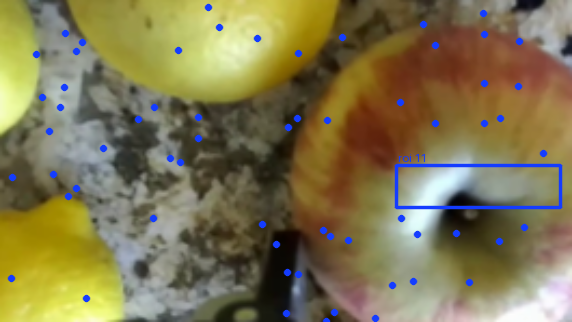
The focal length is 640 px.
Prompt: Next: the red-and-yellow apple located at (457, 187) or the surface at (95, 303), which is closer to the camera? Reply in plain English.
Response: That's the red-and-yellow apple located at (457, 187).

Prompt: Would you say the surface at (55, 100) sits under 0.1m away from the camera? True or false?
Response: False

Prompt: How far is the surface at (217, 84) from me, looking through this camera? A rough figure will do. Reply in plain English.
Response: About 0.15m.

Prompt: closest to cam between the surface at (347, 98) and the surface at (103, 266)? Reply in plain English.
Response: The closer one is the surface at (347, 98).

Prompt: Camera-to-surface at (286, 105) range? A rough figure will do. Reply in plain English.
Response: I'd say 0.20m.

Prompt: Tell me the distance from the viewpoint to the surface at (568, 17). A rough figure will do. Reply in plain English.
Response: 0.19m or so.

